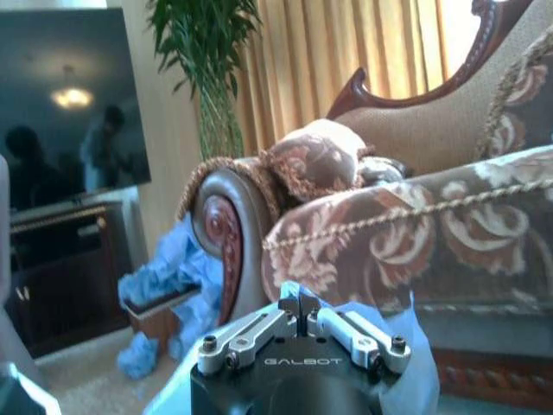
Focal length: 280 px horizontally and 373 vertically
- The point at <506, 256> — depth? I need it in cm. Return JSON.
- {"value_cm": 52}
- Please tell me the depth of the point at <133, 79> as seen from the camera. I need it in cm. Return JSON.
- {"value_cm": 205}
- Let me know the depth of the point at <204, 296>. I need it in cm. Return JSON.
- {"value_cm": 125}
- Could you figure out which of the point at <462, 65> and the point at <17, 99> is farther away? Return JSON.
- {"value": "point at <17, 99>"}
